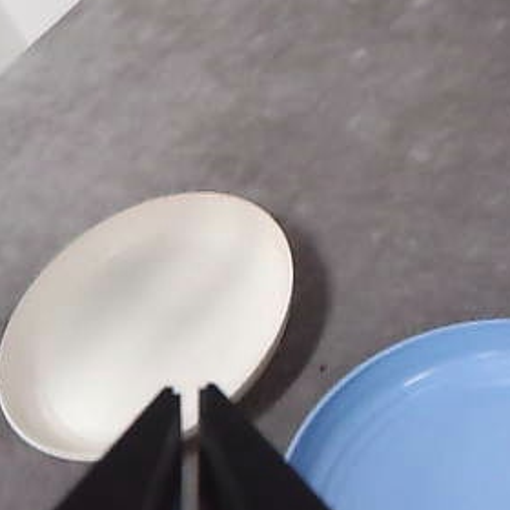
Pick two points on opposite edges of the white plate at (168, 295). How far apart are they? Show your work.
Real span ≈ 19.5 cm
Opposite edges: (10, 424), (277, 227)
Span in pixels = √((277 - 10)² + (424 - 227)²) = 332 px
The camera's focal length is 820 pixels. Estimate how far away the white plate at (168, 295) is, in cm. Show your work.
Depth = focal length × real span / span in pixels = 820 × 19.5 / 332 = 48.2 cm
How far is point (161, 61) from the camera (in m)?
0.761
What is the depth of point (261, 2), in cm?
75.6
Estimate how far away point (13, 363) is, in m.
0.519
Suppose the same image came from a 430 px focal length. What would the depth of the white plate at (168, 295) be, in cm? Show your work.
Depth = focal length × real span / span in pixels = 430 × 19.5 / 332 = 25.3 cm
